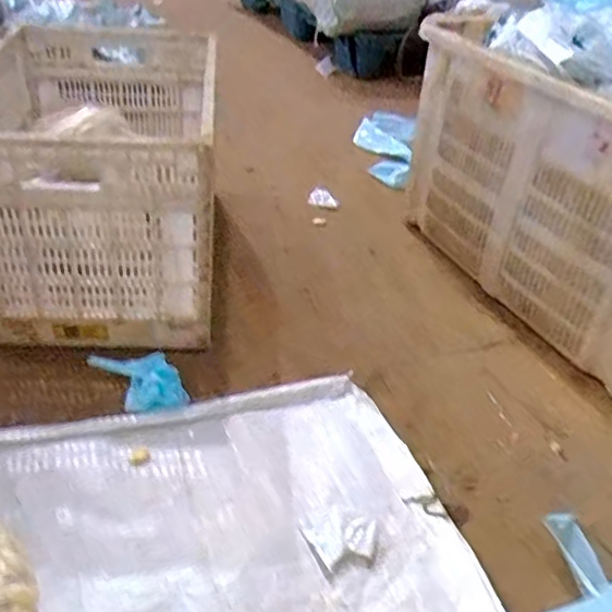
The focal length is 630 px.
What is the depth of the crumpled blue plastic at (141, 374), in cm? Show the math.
Edges: (87, 358), (190, 402)
True span: about 14.6 cm
Span in the image = sqrt((190 - 87)^2 + (402 - 358)^2) = 112 px
Depth = focal length * true span / span in the image = 630 * 14.6 / 112 = 82.1 cm
